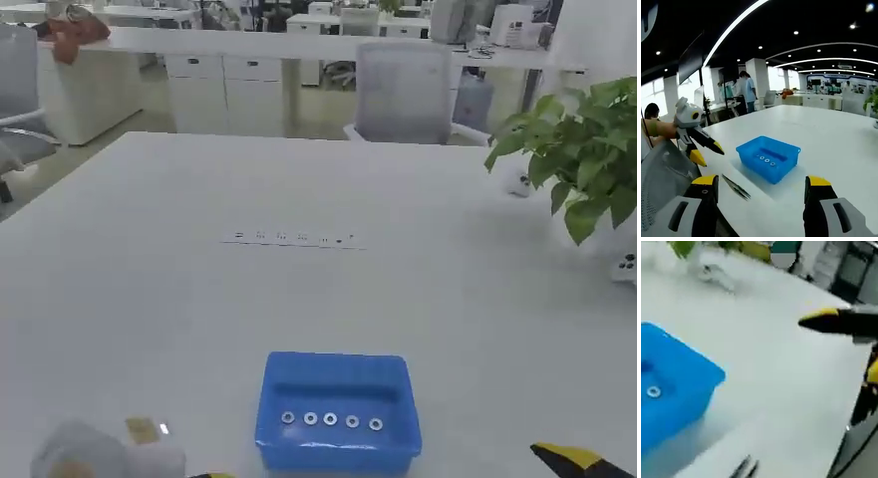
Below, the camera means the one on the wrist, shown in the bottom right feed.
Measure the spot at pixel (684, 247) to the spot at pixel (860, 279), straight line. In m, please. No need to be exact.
5.28 m
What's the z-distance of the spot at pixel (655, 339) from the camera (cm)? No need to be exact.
28 cm
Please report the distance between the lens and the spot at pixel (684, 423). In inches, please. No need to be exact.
9 in
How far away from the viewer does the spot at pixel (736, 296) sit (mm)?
705 mm
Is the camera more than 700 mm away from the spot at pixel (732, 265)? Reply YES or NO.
YES
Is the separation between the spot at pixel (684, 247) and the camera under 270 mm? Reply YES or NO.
NO
